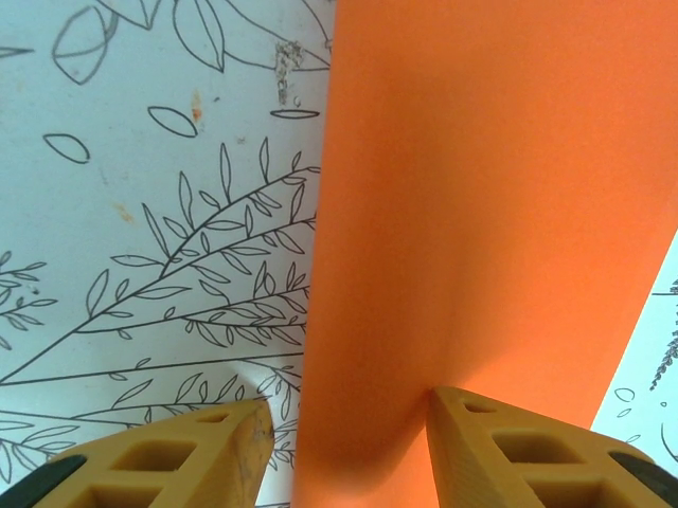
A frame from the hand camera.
alignment offset from the gripper axis to the orange sheet at (498, 216) (cm; use signs: + is left and down) ... (-2.9, -4.4)
alignment offset from the gripper axis to the paper at (161, 121) (cm; use signs: + is left and down) ... (2.8, -6.3)
range to the orange sheet at (498, 216) (cm) ... 8.0
the paper at (161, 121) camera distance (cm) ... 6.3
